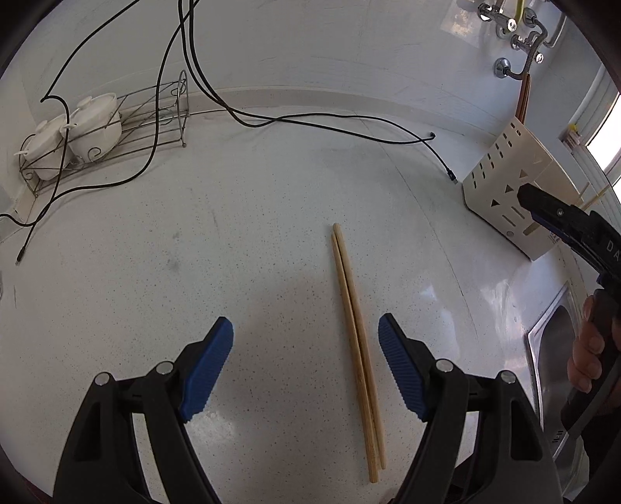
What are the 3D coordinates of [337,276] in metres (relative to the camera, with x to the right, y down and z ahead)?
(0.028, 0.015, 0.223)

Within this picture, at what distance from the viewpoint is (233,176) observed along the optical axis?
257 mm

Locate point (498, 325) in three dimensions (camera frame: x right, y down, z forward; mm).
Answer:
(253, 86, 232)

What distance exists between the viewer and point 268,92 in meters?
0.319

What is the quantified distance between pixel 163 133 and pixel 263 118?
15.9 cm

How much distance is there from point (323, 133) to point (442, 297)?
285 millimetres

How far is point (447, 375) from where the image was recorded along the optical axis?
0.065 metres

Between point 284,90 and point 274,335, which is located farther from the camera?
point 284,90

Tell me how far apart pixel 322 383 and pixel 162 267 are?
0.575 feet

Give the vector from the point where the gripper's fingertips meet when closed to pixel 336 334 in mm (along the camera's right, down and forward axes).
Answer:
(25, 29, 66)

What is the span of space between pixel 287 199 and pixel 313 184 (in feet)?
0.136

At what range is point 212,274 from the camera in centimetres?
20.1

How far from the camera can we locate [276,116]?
0.331 metres

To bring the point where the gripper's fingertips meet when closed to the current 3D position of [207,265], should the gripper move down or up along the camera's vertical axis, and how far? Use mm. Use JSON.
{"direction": "up", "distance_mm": 30}

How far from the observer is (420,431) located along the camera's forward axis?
163 mm

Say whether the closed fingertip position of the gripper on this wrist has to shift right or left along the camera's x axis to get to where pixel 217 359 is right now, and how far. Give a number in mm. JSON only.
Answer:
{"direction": "left", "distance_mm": 38}

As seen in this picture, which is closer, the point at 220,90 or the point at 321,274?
the point at 321,274

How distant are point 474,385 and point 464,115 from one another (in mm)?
661

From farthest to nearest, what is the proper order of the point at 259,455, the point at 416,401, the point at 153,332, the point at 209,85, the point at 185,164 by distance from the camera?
the point at 209,85, the point at 185,164, the point at 153,332, the point at 259,455, the point at 416,401

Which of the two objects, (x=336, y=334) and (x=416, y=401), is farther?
(x=336, y=334)

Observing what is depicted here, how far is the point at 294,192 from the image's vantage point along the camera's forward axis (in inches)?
10.27

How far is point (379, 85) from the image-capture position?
351mm

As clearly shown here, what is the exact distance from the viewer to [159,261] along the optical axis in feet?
0.642

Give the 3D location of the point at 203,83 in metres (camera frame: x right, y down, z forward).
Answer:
(-0.162, -0.277, 0.270)

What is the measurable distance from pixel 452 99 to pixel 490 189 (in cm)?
30.5

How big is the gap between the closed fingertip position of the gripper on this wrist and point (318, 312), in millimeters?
74

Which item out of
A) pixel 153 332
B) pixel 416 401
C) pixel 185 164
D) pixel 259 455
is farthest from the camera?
pixel 185 164
